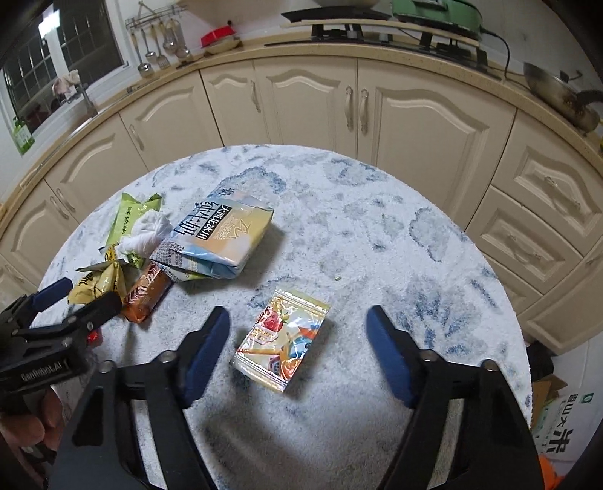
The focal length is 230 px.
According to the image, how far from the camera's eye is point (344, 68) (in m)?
0.482

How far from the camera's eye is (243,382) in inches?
4.58

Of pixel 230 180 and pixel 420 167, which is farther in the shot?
pixel 420 167

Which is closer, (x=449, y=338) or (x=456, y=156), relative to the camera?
(x=449, y=338)

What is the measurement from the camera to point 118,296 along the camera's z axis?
12.6cm

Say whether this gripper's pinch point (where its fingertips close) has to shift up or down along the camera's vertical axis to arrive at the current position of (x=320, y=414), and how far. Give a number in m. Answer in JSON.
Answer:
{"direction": "down", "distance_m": 0.052}

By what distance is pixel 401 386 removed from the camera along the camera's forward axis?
0.220 ft

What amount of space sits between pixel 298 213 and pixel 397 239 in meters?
0.081

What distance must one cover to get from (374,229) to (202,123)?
1205 millimetres

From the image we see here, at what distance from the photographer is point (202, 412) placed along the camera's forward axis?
10.5 centimetres

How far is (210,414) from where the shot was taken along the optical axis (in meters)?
0.105

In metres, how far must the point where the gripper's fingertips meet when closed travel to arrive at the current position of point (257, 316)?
0.029

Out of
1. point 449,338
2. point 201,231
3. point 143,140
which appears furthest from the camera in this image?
point 143,140

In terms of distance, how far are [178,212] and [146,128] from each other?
3.215 ft

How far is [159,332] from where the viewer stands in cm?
14.0

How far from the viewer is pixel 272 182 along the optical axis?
0.216m

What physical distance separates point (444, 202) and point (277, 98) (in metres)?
0.666

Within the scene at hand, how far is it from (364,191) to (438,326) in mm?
127

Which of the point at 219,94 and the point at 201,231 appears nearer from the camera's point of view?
the point at 201,231

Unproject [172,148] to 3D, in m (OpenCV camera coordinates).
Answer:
(-0.628, -0.504, 0.977)

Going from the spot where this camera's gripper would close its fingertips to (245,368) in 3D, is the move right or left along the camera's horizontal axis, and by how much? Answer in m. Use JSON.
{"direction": "left", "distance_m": 0.026}

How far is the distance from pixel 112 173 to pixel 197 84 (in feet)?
1.957

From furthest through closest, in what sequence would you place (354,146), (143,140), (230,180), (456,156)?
(143,140), (354,146), (456,156), (230,180)

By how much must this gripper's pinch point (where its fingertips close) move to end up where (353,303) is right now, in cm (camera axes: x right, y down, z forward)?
(3.4, -0.3, 0.8)

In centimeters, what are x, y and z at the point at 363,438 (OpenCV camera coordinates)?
(3.6, 10.0, 8.8)

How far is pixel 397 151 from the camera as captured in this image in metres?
0.583

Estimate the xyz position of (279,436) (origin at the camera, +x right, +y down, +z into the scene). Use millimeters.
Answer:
(-9, 101, 95)
